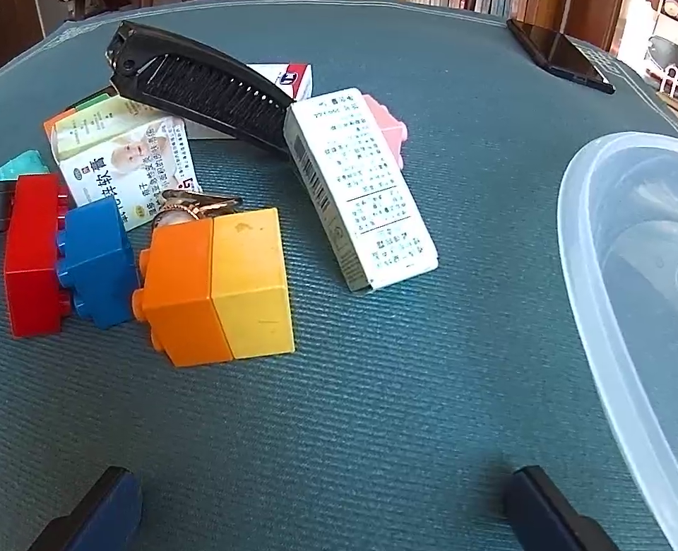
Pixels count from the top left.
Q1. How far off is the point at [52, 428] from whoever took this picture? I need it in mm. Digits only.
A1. 106

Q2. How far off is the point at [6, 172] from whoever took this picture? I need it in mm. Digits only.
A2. 175

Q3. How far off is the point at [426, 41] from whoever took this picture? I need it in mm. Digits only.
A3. 337

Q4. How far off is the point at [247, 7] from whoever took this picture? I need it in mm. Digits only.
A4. 427

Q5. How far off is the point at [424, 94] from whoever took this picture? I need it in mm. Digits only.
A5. 250

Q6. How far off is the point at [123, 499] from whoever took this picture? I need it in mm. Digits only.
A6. 84

